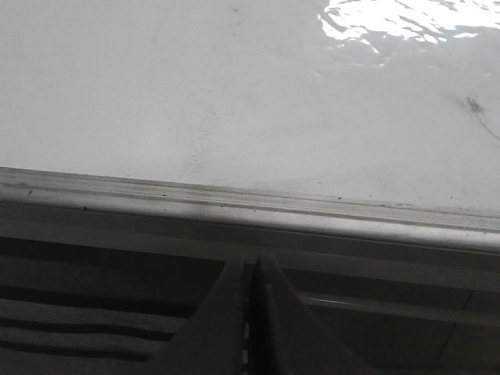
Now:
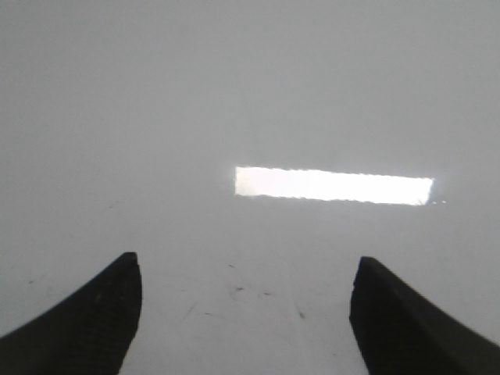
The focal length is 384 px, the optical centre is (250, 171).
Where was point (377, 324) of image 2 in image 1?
on the gripper
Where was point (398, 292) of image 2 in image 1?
on the gripper
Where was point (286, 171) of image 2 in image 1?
out of view
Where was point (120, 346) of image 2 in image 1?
on the gripper
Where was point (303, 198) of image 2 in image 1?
out of view
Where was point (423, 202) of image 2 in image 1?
out of view
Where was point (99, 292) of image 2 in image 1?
on the gripper
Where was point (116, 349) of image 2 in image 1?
on the gripper
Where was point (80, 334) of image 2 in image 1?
on the gripper
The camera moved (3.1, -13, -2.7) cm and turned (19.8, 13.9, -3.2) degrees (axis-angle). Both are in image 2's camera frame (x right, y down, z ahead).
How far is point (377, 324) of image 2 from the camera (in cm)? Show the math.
Same point in image 1: it moves with the camera, so can't triangulate
Depth ≈ 9.7 cm
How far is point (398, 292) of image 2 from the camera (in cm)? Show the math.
Same point in image 1: it moves with the camera, so can't triangulate
Depth ≈ 9.3 cm
